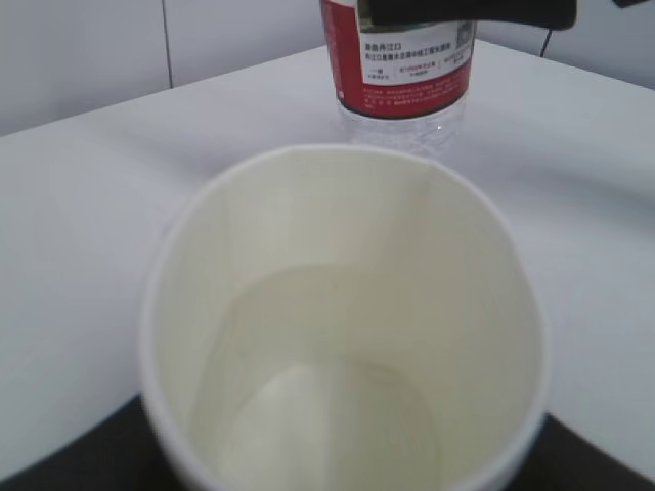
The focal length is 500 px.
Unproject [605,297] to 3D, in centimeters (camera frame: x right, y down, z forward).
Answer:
(13.7, 3.4, 25.1)

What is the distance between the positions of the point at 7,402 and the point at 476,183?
274mm

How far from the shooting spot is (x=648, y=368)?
216mm

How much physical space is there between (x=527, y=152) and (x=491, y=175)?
5.2cm

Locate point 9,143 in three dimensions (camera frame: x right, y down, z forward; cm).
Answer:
(-19.6, -5.2, 31.3)

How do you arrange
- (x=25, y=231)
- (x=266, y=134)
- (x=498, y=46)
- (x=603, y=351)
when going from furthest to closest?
(x=498, y=46), (x=266, y=134), (x=25, y=231), (x=603, y=351)

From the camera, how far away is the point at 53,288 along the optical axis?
219mm

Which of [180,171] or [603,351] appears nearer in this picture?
[603,351]

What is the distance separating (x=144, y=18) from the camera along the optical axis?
373 millimetres

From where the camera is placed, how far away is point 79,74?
1.166 ft

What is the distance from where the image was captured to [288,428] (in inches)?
6.22

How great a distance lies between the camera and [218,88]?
41.6cm

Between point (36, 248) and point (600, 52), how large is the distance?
550 millimetres

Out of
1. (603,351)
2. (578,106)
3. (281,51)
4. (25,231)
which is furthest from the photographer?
(281,51)

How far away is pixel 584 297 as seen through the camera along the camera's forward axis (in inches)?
9.84

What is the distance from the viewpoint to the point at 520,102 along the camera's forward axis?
45.1cm

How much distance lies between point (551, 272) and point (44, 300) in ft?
0.788

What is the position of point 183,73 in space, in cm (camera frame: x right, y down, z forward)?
(-12.0, -13.0, 42.2)

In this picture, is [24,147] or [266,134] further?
[266,134]

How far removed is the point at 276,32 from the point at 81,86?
7.88 inches

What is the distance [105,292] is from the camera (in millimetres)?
221

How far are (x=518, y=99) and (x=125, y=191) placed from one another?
0.346 metres
